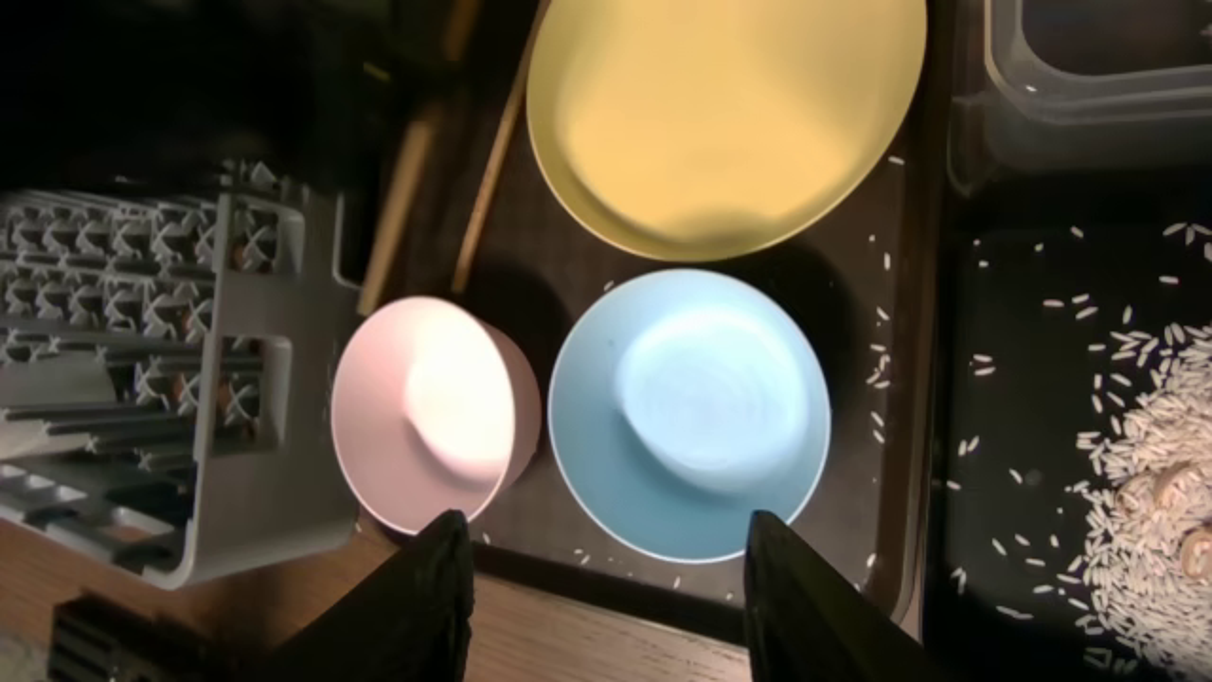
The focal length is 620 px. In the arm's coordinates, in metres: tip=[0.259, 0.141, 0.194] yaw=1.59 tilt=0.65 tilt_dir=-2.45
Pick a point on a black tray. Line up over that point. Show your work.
Black tray: at (1025, 408)
Spot straight below the gripper: (791, 444)
Offset right in the image ≈ 0.088 m
Offset up in the image ≈ 0.017 m
Image right, in the arm's axes = (cos(yaw), sin(yaw)) = (cos(1.59), sin(1.59)) = (-0.019, 1.000)
Image up, in the arm's axes = (-sin(yaw), cos(yaw)) = (-1.000, -0.019)
Move = offset right × image right + offset up × image up = 0.088 × (-0.019, 1.000) + 0.017 × (-1.000, -0.019) = (-0.019, 0.088) m
Target = tip + move = (0.259, 0.141) + (-0.019, 0.088) = (0.240, 0.229) m
Distance to move = √((-0.019)² + 0.088²) = 0.090 m
Lined up already (within 0.02 m)? 0.090 ≥ 0.02, so no
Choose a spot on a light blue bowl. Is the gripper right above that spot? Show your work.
Light blue bowl: at (688, 408)
Spot straight below the gripper: (791, 444)
Offset right in the image ≈ -0.049 m
Offset up in the image ≈ 0.015 m
Image right, in the arm's axes = (cos(yaw), sin(yaw)) = (cos(1.59), sin(1.59)) = (-0.019, 1.000)
Image up, in the arm's axes = (-sin(yaw), cos(yaw)) = (-1.000, -0.019)
Move = offset right × image right + offset up × image up = -0.049 × (-0.019, 1.000) + 0.015 × (-1.000, -0.019) = (-0.014, -0.049) m
Target = tip + move = (0.259, 0.141) + (-0.014, -0.049) = (0.245, 0.092) m
Distance to move = √((-0.014)² + (-0.049)²) = 0.051 m
Lined up (within 0.02 m)? 0.051 ≥ 0.02, so no
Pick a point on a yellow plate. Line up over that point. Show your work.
Yellow plate: at (716, 107)
Spot straight below the gripper: (791, 444)
Offset right in the image ≈ -0.033 m
Offset up in the image ≈ 0.160 m
Image right, in the arm's axes = (cos(yaw), sin(yaw)) = (cos(1.59), sin(1.59)) = (-0.019, 1.000)
Image up, in the arm's axes = (-sin(yaw), cos(yaw)) = (-1.000, -0.019)
Move = offset right × image right + offset up × image up = -0.033 × (-0.019, 1.000) + 0.160 × (-1.000, -0.019) = (-0.159, -0.036) m
Target = tip + move = (0.259, 0.141) + (-0.159, -0.036) = (0.100, 0.105) m
Distance to move = √((-0.159)² + (-0.036)²) = 0.163 m
Lined up already (within 0.02 m)? 0.163 ≥ 0.02, so no
